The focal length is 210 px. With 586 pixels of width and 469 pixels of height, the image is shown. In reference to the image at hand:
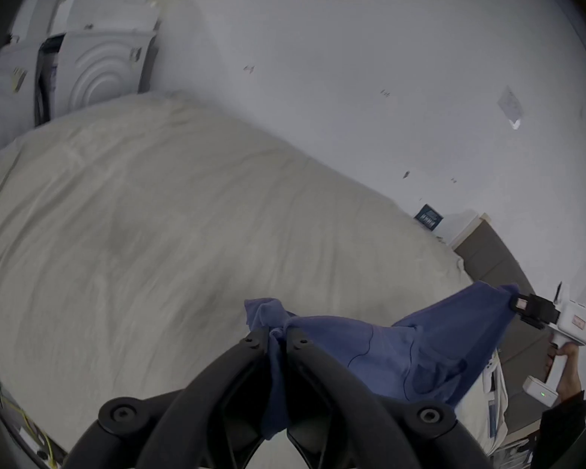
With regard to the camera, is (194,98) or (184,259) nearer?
(184,259)

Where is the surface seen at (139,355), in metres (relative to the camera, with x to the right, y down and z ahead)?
(-0.186, 0.150, 0.185)

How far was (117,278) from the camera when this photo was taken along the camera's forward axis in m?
0.229

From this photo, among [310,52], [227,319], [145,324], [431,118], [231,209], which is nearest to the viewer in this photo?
[145,324]

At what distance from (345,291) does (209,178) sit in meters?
0.406

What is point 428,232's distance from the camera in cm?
107.5

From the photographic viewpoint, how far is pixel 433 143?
2.927 feet

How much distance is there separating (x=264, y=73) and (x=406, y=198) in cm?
100.9

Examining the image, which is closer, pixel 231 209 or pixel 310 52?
pixel 231 209

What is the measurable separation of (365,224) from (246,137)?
22.30 inches

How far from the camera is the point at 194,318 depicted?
0.258 metres

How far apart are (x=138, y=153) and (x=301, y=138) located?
0.789 m

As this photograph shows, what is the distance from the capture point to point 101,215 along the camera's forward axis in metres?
0.269

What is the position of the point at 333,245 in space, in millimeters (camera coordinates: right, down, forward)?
(102, 27, 521)

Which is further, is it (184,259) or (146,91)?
(146,91)

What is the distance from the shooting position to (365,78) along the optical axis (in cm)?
78.3

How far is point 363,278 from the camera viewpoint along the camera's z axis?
1.617 ft

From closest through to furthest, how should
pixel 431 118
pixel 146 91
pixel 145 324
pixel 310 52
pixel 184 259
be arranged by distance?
1. pixel 145 324
2. pixel 184 259
3. pixel 310 52
4. pixel 431 118
5. pixel 146 91

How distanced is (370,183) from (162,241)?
1.047 metres

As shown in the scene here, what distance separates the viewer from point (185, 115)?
2.258 feet

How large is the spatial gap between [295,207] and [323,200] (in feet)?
0.487

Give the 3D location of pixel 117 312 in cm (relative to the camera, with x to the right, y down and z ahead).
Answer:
(-23.0, 10.4, 20.2)

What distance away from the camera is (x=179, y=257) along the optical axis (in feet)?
1.005
